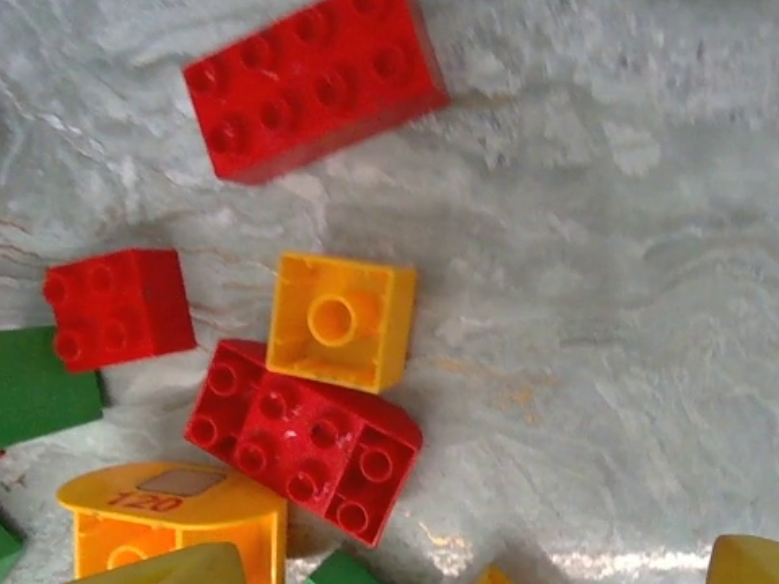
If the green brick located at <10, 387> were shoved straight away from the small orange-yellow plastic brick located at <340, 329>, which way would it slide in the camera's view, right or left? Left.
After the small orange-yellow plastic brick located at <340, 329> and the green brick located at <10, 387> trade places, the small orange-yellow plastic brick located at <340, 329> ends up on which side of where it started in the image, right or left? Left.
